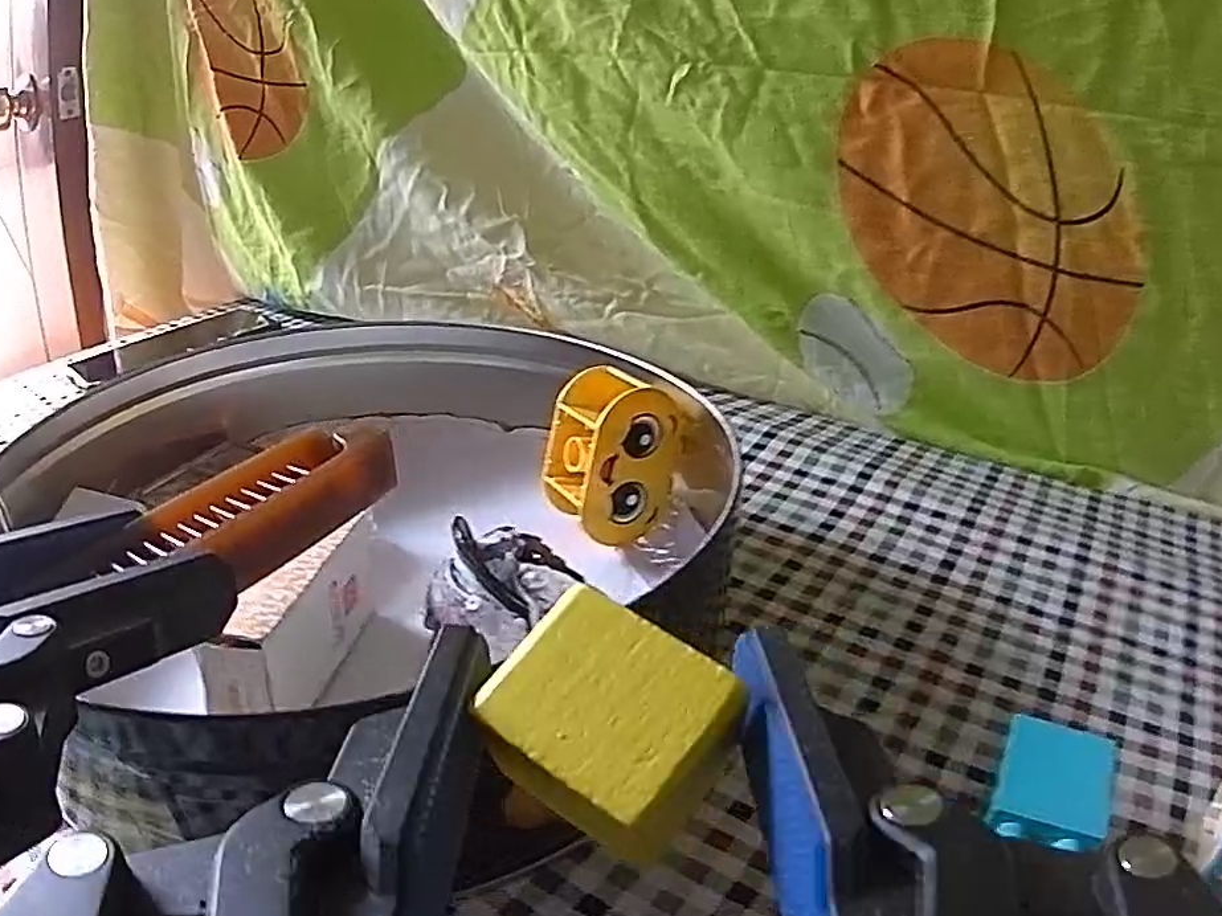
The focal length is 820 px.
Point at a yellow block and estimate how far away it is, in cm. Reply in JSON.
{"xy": [604, 719], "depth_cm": 9.7}
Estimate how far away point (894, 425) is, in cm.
42.7
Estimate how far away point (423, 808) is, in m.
0.08
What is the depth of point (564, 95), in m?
0.43
